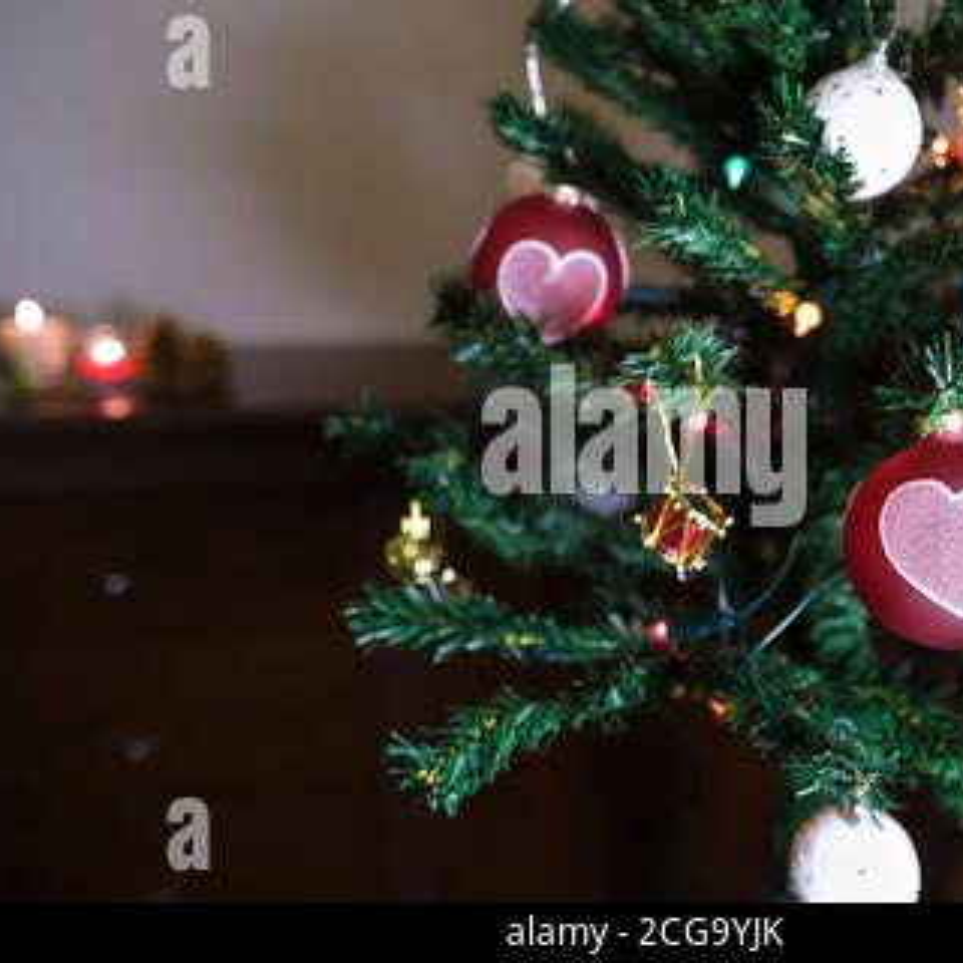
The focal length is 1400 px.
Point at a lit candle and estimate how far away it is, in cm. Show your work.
Location: (34, 344)
Edge pixels: (16, 308), (55, 386)
Size in pixels = √((55 - 16)² + (386 - 308)²) = 87 px
Actual size ≈ 4.6 cm
Depth = focal length × actual size / size in pixels = 1400 × 4.6 / 87 = 74.0 cm
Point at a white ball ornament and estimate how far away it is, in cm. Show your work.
Location: (871, 121)
Edge pixels: (850, 67), (895, 185)
Size in pixels = √((895 - 850)² + (185 - 67)²) = 126 px
Actual size ≈ 4.0 cm
Depth = focal length × actual size / size in pixels = 1400 × 4.0 / 126 = 44.4 cm
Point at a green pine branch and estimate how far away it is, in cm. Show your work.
Location: (476, 630)
Edge pixels: (347, 615), (636, 648)
Size in pixels = √((636 - 347)² + (648 - 615)²) = 291 px
Actual size ≈ 10.4 cm
Depth = focal length × actual size / size in pixels = 1400 × 10.4 / 291 = 50.0 cm
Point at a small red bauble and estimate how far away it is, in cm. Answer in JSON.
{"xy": [952, 543], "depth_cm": 40.3}
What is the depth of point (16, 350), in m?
0.734
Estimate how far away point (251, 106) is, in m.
0.852
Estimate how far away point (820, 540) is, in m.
0.525
